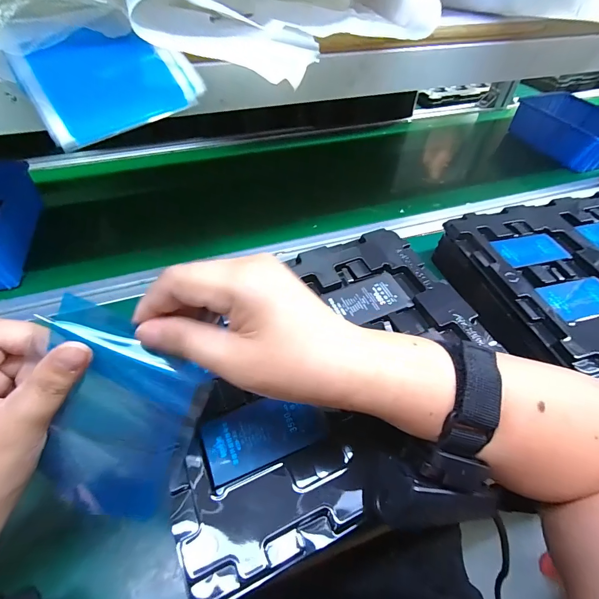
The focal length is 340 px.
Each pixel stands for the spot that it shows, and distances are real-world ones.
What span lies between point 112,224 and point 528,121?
81.2 cm

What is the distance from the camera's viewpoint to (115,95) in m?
0.29

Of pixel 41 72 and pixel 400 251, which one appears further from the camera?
pixel 400 251

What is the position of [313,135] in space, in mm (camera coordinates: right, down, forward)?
(30, -343, 708)

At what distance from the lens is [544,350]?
12.36 inches

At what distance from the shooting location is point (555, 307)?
1.090 feet

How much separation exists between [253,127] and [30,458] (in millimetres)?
696

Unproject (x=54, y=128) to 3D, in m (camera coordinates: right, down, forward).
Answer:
(-0.166, -0.116, 0.228)

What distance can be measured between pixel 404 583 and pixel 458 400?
0.31 meters

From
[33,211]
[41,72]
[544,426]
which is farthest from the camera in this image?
[33,211]

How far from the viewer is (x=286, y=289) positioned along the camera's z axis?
0.16m

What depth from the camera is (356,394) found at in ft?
0.56

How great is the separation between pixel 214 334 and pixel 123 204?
52.1cm

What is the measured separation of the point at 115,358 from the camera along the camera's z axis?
0.616 ft

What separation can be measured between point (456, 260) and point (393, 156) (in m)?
0.46

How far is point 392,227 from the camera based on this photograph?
510mm

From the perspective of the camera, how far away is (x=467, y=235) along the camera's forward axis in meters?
0.40

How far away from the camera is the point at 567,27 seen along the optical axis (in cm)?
36.9

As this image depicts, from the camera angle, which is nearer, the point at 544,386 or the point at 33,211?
the point at 544,386

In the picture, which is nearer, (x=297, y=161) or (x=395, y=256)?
(x=395, y=256)

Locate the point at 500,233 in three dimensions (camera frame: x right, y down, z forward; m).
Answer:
(0.242, -0.080, 0.407)

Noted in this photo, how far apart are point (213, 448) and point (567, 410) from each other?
21.2 centimetres

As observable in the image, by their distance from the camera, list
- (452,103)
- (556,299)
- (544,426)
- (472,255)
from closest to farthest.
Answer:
(544,426) < (556,299) < (472,255) < (452,103)
